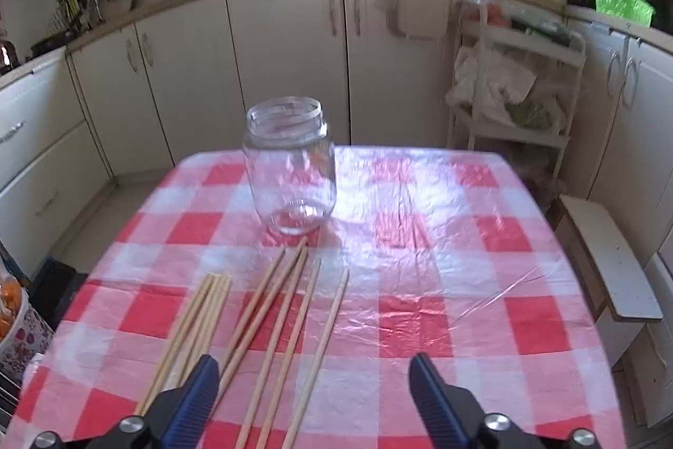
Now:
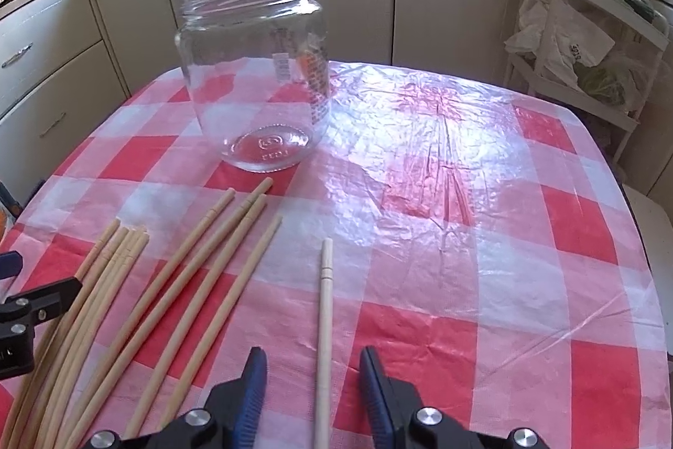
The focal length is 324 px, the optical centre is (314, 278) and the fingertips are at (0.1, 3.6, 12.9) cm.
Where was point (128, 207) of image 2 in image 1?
[205, 262]
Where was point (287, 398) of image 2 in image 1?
[351, 348]
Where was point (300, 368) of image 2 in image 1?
[354, 332]
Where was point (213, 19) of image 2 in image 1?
[269, 142]
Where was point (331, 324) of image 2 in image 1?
[364, 309]
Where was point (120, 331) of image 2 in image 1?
[234, 335]
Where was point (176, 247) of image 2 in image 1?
[257, 283]
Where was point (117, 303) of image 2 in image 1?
[223, 320]
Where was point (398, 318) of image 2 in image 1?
[399, 301]
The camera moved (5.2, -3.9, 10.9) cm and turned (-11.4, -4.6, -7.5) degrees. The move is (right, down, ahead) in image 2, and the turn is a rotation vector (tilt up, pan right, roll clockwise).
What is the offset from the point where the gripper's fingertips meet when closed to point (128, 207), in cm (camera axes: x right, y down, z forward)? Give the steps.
In image 1: (205, 262)
Lens distortion: too large to triangulate
Estimated depth ≈ 19.0 cm
Right of the camera ≈ -12.7 cm
Down from the camera ≈ -4.8 cm
Offset = (right, down, depth) − fingertips = (-12.7, -4.8, 19.0) − (0.1, 3.6, 12.9) = (-12.8, -8.4, 6.1) cm
If I closed now, would that point be between the fingertips? no
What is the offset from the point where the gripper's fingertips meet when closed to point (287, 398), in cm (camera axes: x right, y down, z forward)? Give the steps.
In image 1: (351, 348)
Lens distortion: small
With the camera's turn undone = (351, 348) rotated by (11.4, 4.6, 7.5) degrees = (371, 289)
Shift in y = 289 − 398 = -109 px
Pixels from centre = 289 − 278 = 11 px
Depth = (focal length × move down − pixels from centre × move ahead) / shift = (324 × (-3.9) − 11 × 10.9) / (-109) = (-1263.6 − 119.9) / (-109) = -1383.5 / (-109) = 12.7 cm
Right of the camera ≈ -1.1 cm
Down from the camera ≈ 5.0 cm
Offset = (right, down, depth) − fingertips = (-1.1, 5.0, 12.7) − (0.1, 3.6, 12.9) = (-1.2, 1.4, -0.2) cm
If I closed now, would that point be between the fingertips? maybe
